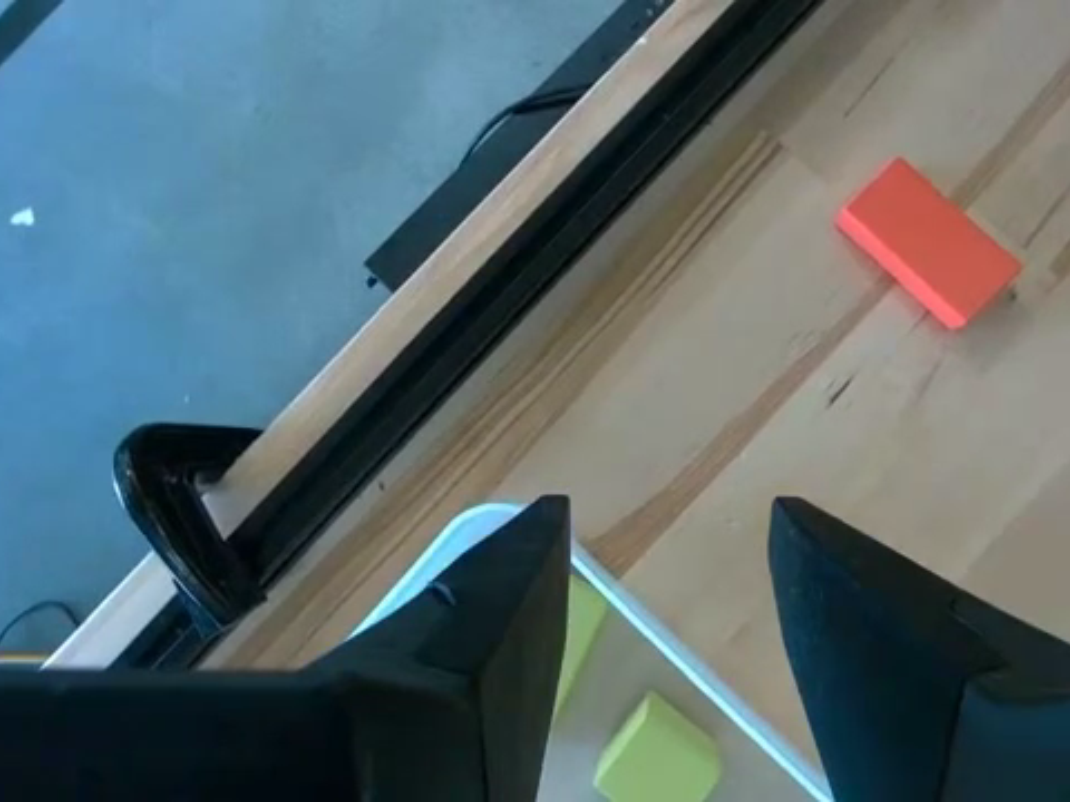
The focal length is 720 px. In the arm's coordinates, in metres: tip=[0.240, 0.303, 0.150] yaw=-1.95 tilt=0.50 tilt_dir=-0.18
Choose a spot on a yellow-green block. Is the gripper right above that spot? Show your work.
Yellow-green block: at (658, 767)
Spot straight below the gripper: (691, 517)
Error right in the image ≈ -0.012 m
Error up in the image ≈ -0.079 m
Image right, in the arm's axes = (cos(yaw), sin(yaw)) = (cos(-1.95), sin(-1.95)) = (-0.370, -0.929)
Image up, in the arm's axes = (-sin(yaw), cos(yaw)) = (0.929, -0.370)
Move = error right · image right + error up · image up = -0.012 · (-0.370, -0.929) + (-0.079) · (0.929, -0.370) = (-0.069, 0.040) m
Goal = tip + move = (0.240, 0.303) + (-0.069, 0.040) = (0.171, 0.343) m
Length of the move = √((-0.069)² + 0.040²) = 0.080 m
Lined up (within 0.02 m)? 0.080 ≥ 0.02, so no
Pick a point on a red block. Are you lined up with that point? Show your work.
Red block: at (906, 223)
Spot straight below the gripper: (691, 517)
Error right in the image ≈ 0.079 m
Error up in the image ≈ 0.106 m
Image right, in the arm's axes = (cos(yaw), sin(yaw)) = (cos(-1.95), sin(-1.95)) = (-0.370, -0.929)
Image up, in the arm's axes = (-sin(yaw), cos(yaw)) = (0.929, -0.370)
Move = error right · image right + error up · image up = 0.079 · (-0.370, -0.929) + 0.106 · (0.929, -0.370) = (0.069, -0.113) m
Goal = tip + move = (0.240, 0.303) + (0.069, -0.113) = (0.309, 0.190) m
Length of the move = √(0.069² + (-0.113)²) = 0.132 m
Lined up (within 0.02 m)? 0.132 ≥ 0.02, so no
